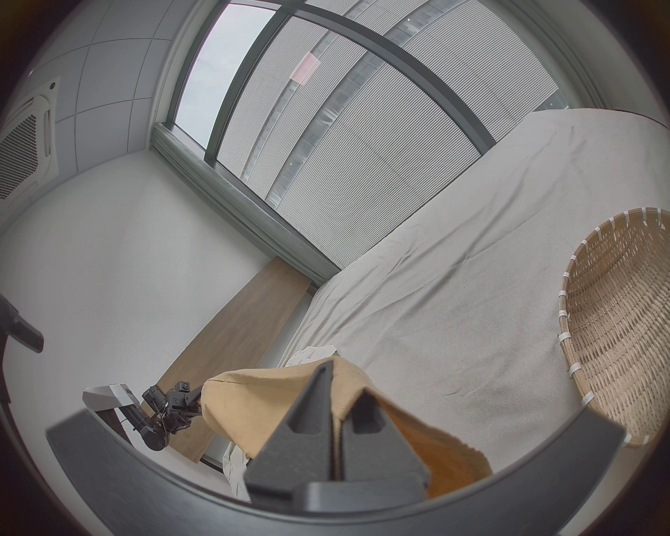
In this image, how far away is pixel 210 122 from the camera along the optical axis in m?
1.174

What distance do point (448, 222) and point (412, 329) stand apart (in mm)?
430

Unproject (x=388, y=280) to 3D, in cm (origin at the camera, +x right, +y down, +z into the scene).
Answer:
(20.7, 4.3, 67.9)

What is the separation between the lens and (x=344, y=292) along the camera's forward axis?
977 mm

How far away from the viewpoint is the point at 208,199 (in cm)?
138.3

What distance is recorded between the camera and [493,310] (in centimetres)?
25.7

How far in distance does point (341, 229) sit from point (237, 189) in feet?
3.009

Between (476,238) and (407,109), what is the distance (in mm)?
922

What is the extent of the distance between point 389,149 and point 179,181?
6.239ft

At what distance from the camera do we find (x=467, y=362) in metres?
0.239

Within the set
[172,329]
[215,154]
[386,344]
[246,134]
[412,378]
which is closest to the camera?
[412,378]

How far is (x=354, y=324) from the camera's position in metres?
0.654

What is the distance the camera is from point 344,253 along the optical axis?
1.460m

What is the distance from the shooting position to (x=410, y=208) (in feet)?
3.621

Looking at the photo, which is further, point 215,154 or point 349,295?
point 215,154

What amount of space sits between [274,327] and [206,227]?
1023 millimetres

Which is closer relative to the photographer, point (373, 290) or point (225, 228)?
point (373, 290)

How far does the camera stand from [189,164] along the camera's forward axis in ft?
3.947

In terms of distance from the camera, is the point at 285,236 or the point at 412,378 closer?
the point at 412,378

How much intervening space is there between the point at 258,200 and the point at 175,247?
776mm

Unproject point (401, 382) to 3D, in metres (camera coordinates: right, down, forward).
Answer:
(0.136, 0.233, 0.322)

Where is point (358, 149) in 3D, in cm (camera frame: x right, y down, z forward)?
(14.9, -75.3, 101.2)

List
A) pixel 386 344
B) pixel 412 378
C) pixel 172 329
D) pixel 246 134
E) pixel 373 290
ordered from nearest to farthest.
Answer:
pixel 412 378
pixel 386 344
pixel 373 290
pixel 172 329
pixel 246 134
